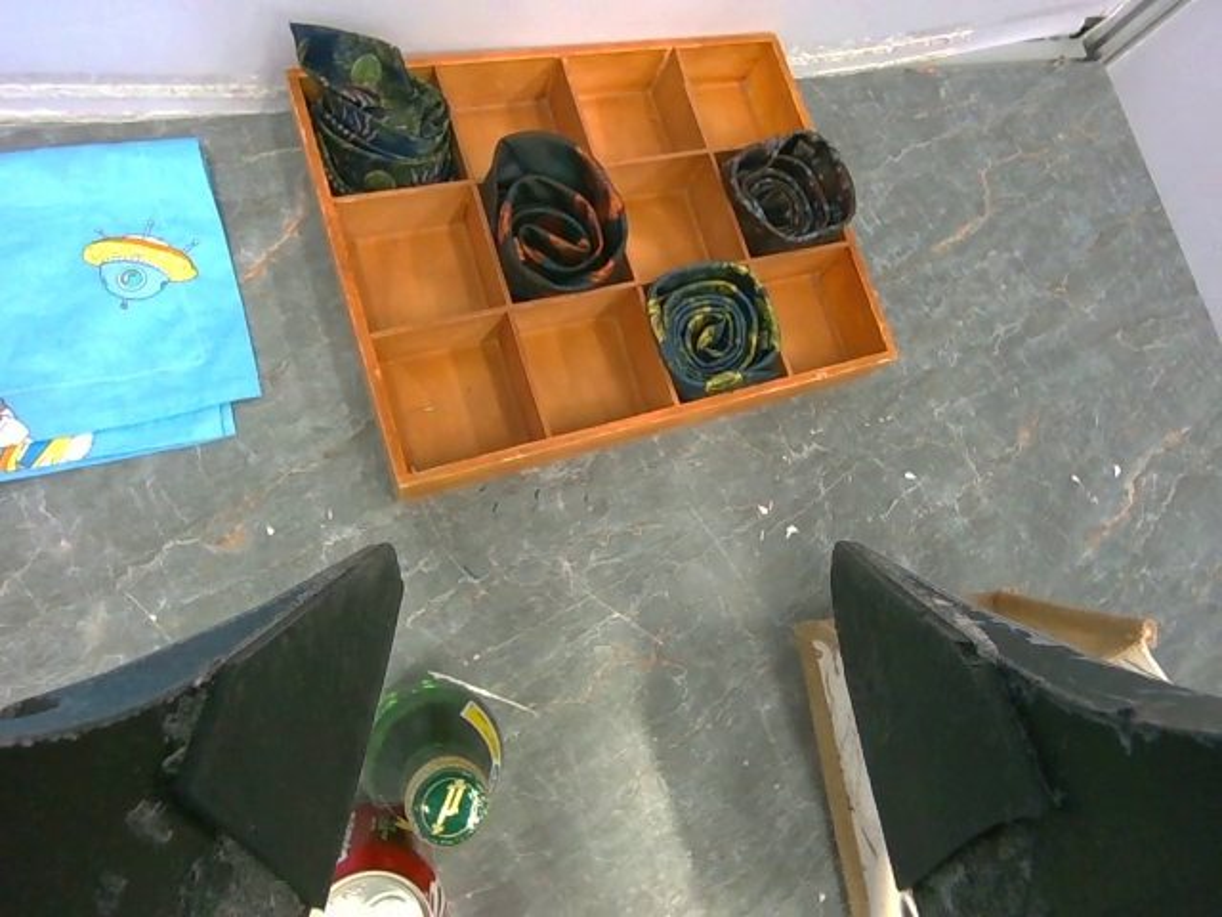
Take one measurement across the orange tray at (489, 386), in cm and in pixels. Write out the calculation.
Real span ~ 26.5 cm
Edge pixels: (546, 50), (649, 434)
Apparent span = sqrt((649 - 546)**2 + (434 - 50)**2) = 398 px
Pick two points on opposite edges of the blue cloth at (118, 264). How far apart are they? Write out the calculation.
Real span ~ 18.4 cm
Edge pixels: (110, 145), (131, 456)
Apparent span = sqrt((131 - 110)**2 + (456 - 145)**2) = 312 px
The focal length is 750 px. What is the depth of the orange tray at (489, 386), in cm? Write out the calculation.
Distance = focal length * real span / apparent span = 750 * 26.5 / 398 = 49.9 cm
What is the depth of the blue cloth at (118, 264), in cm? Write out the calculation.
Distance = focal length * real span / apparent span = 750 * 18.4 / 312 = 44.2 cm
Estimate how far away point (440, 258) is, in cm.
48.3
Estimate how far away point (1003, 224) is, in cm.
64.1
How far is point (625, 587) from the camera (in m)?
0.476
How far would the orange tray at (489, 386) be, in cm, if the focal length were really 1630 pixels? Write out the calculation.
Distance = focal length * real span / apparent span = 1630 * 26.5 / 398 = 108.5 cm
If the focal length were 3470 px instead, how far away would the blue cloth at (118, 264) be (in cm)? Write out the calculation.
Distance = focal length * real span / apparent span = 3470 * 18.4 / 312 = 204.6 cm
